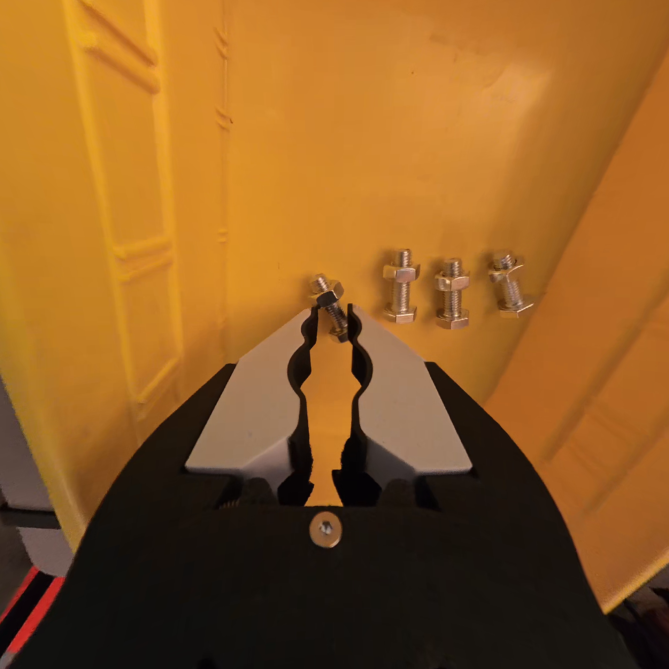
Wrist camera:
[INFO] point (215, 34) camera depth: 100 millimetres.
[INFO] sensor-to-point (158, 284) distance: 91 millimetres.
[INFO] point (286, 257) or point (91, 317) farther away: Point (286, 257).
